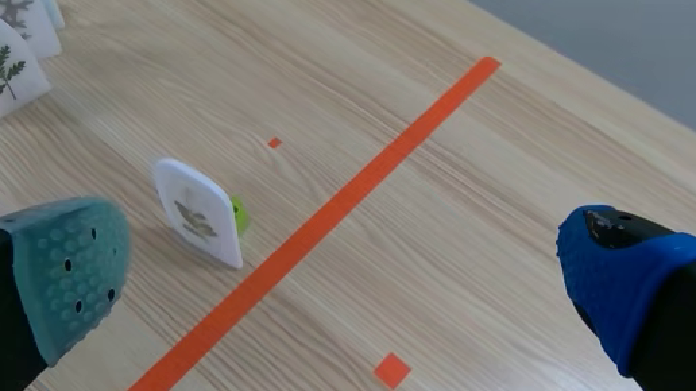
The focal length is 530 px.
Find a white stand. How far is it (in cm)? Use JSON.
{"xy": [198, 208], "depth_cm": 34.5}
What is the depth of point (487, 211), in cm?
44.9
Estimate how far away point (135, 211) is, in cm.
40.4
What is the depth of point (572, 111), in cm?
52.7
